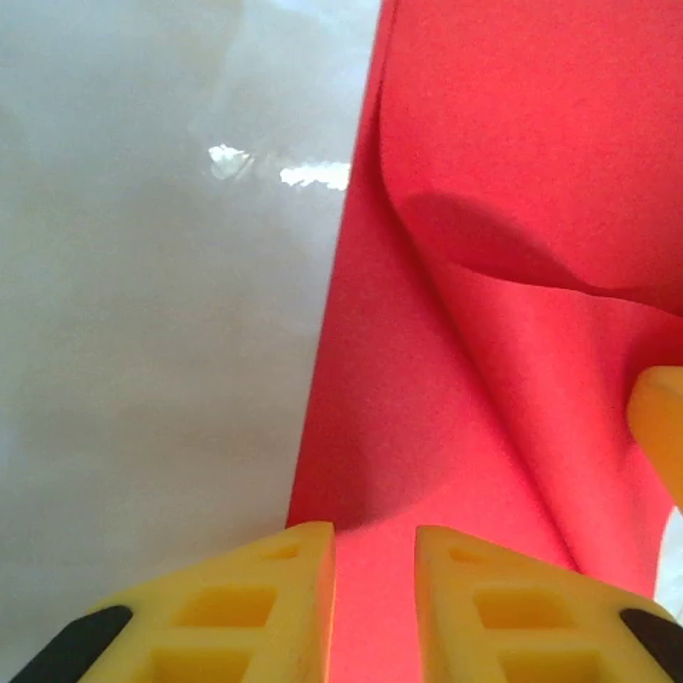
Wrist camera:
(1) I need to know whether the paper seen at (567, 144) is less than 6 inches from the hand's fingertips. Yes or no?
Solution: yes
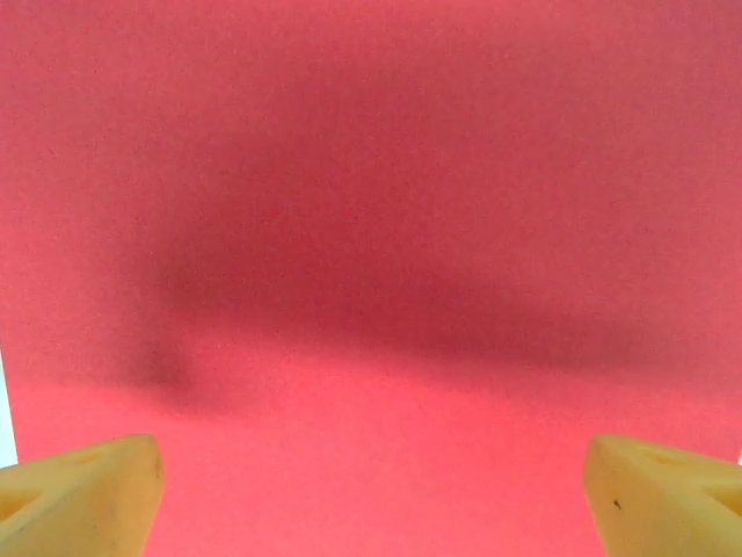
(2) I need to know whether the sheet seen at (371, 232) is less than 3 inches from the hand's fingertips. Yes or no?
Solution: yes
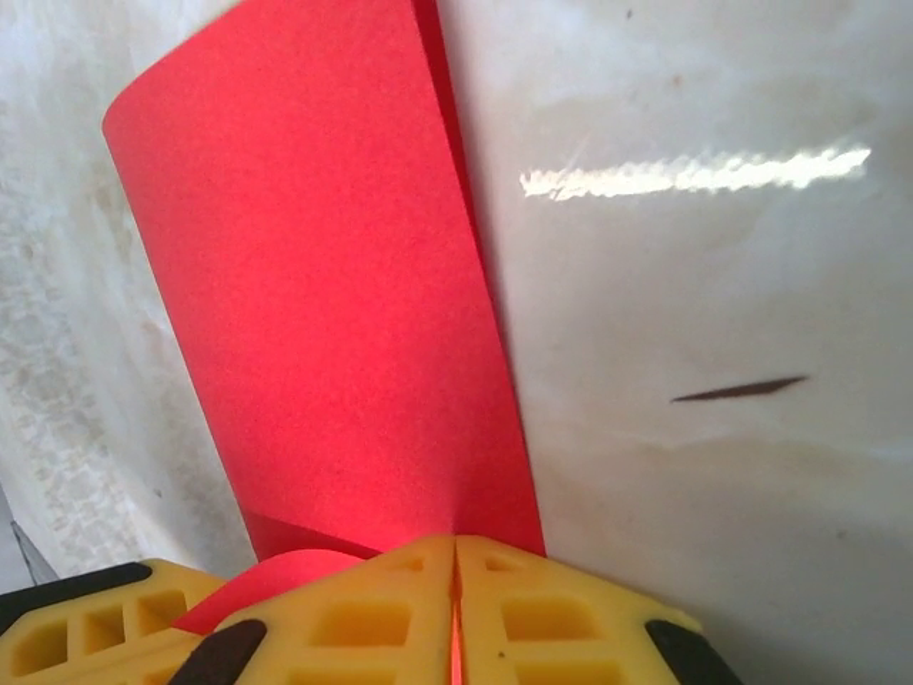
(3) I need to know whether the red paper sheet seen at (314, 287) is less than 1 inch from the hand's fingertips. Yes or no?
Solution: no
